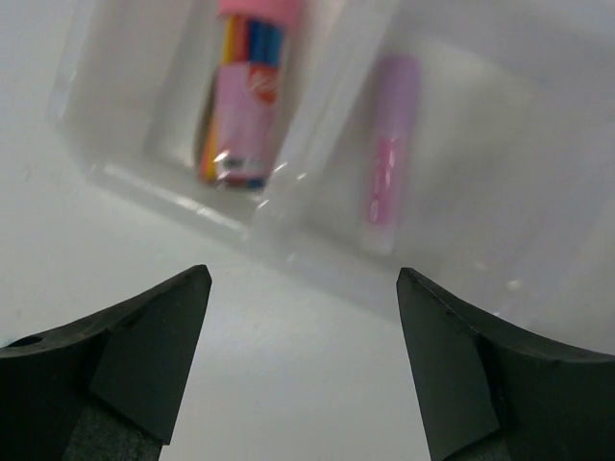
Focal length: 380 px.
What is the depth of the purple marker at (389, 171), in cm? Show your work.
Actual span ≈ 12.5 cm
Edges: (382, 254), (401, 56)
Span in the image = √((401 − 382)² + (254 − 56)²) = 199 px
Distance from the camera = focal length × actual span / span in the image = 380 × 12.5 / 199 = 23.9 cm
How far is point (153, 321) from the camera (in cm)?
10.2
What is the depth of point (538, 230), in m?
0.246
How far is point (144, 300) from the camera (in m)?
0.106
